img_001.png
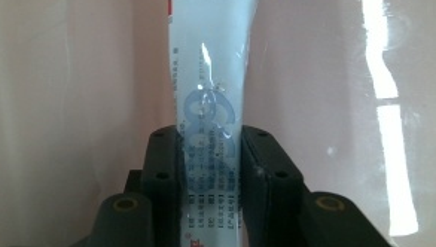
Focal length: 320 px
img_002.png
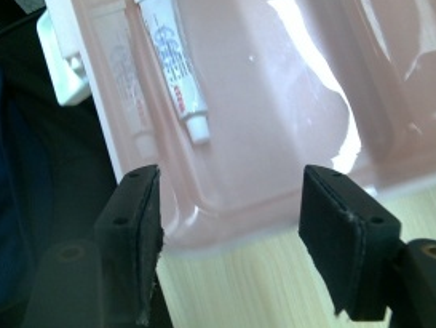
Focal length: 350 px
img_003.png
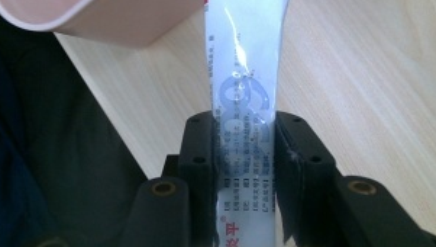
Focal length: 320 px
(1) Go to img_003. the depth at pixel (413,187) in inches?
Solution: 10.0in
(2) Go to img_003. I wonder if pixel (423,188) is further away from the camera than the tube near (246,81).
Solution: Yes
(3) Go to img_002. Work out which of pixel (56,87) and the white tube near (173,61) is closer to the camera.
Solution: Pixel (56,87)
